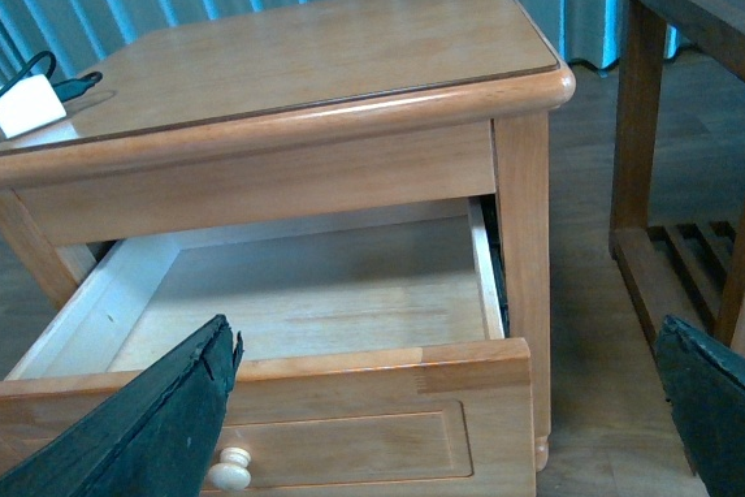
Query: To separate the white charger at [30, 104] from the gripper, is it good advice to move the white charger at [30, 104] toward the camera image's right? Return JSON.
Result: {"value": "no"}
Query: Which way should the camera pan to push the white charger at [30, 104] further from the centre of the view, right or left? Return JSON.
Result: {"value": "right"}
